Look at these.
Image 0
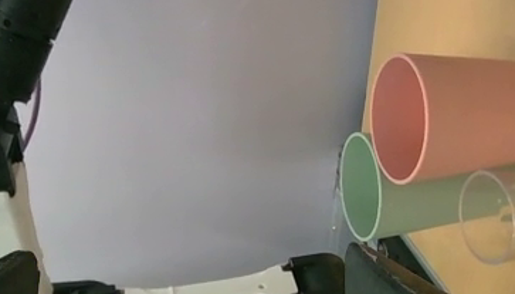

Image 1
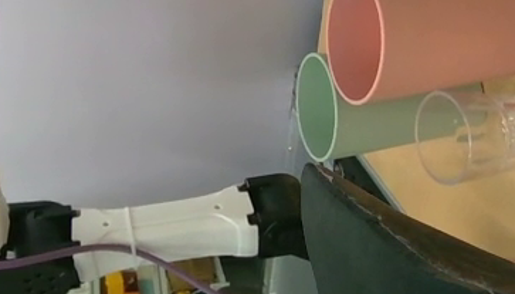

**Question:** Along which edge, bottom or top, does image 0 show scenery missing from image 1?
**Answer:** Top

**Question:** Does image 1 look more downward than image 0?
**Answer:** Yes

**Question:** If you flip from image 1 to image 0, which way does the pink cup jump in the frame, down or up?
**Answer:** Down

